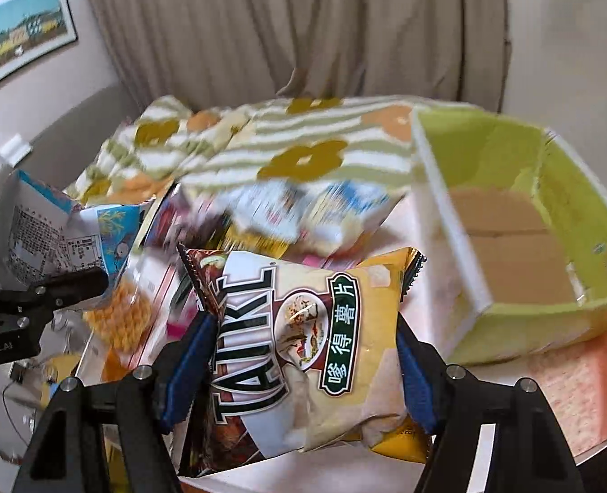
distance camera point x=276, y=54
Around 1.159 meters
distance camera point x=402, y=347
Around 0.088 meters
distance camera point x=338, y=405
Around 0.084 meters
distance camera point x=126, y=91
Around 1.204 meters
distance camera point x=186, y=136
Around 0.965 meters
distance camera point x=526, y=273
Around 0.257 meters
